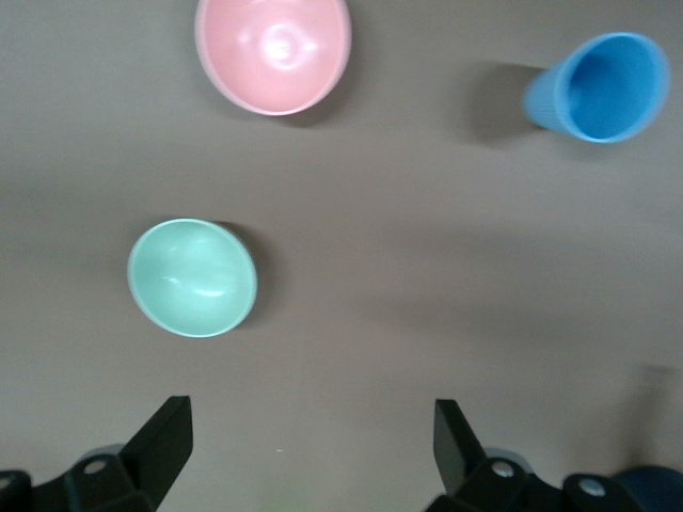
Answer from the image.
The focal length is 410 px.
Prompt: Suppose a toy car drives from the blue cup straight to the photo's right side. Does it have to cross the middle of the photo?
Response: no

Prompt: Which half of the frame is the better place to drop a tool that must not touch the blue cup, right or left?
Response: left

